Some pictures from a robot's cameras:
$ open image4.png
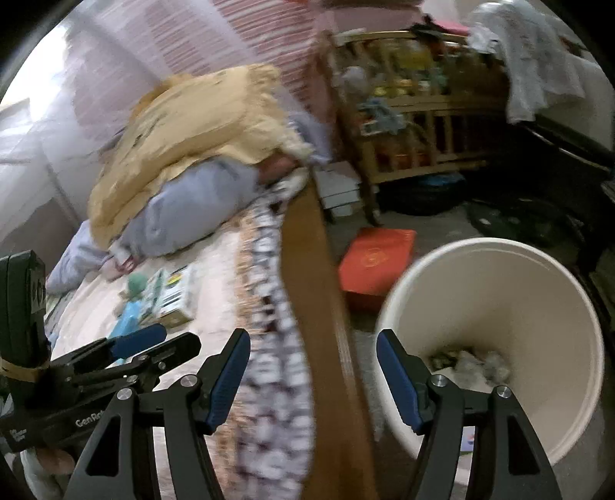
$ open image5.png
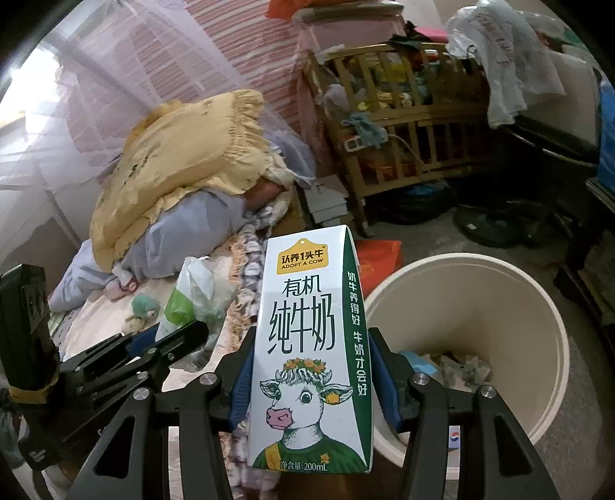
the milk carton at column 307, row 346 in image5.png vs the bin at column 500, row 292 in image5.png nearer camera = the milk carton
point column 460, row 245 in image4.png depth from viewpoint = 234mm
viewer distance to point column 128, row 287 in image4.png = 386mm
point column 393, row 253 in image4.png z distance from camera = 743mm
